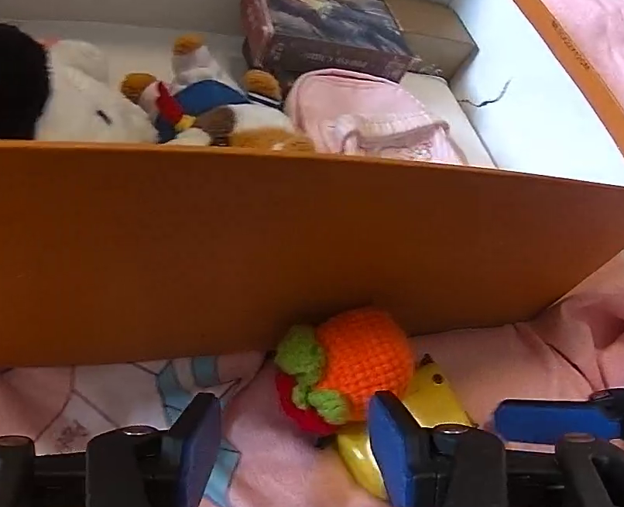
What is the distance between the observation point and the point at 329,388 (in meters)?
0.200

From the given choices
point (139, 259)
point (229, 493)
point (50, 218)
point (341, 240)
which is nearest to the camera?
point (50, 218)

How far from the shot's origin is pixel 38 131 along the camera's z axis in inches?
6.26

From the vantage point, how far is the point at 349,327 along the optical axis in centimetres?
20.8

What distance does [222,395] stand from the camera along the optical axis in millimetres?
223

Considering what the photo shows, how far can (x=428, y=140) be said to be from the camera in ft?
0.840

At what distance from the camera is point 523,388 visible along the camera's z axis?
267 millimetres

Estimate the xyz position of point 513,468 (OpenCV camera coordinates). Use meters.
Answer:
(0.035, 0.037, 0.090)

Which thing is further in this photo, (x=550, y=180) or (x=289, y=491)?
(x=289, y=491)

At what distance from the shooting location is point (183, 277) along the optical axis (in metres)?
0.168

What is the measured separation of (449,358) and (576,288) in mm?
90

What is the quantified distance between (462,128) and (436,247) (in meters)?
0.170

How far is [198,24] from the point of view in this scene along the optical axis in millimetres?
335

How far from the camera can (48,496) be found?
0.086 metres

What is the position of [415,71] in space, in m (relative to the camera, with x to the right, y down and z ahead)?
(0.066, -0.116, 0.353)

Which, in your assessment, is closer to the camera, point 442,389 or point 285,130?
point 285,130

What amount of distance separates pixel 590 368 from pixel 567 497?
0.242 metres

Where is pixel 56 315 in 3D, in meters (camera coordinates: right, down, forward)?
(-0.079, 0.019, 0.167)

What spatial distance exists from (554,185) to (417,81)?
0.185 metres

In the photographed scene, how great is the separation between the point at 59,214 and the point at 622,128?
262 mm

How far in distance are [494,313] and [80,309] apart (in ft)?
0.644

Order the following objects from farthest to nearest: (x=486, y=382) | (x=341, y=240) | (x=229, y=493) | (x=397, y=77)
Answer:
(x=397, y=77) > (x=486, y=382) > (x=229, y=493) > (x=341, y=240)

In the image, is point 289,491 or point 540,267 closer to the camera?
point 289,491
